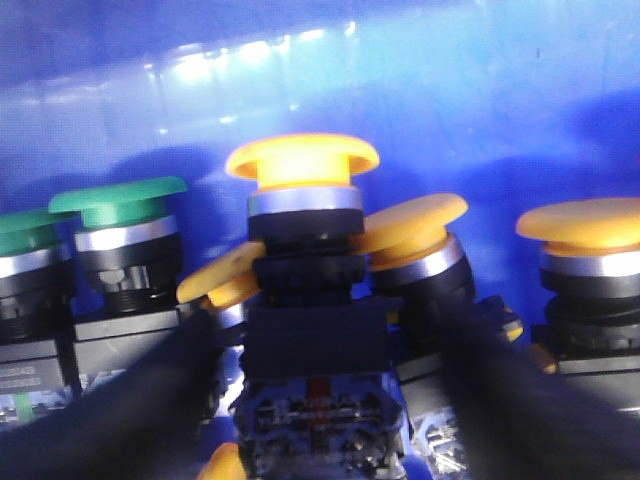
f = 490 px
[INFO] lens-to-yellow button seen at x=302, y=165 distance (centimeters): 11.2
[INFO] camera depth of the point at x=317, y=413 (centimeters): 10.6
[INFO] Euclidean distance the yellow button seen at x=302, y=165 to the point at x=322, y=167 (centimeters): 0.5
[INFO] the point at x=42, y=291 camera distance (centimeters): 14.8
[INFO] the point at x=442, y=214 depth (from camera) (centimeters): 12.6
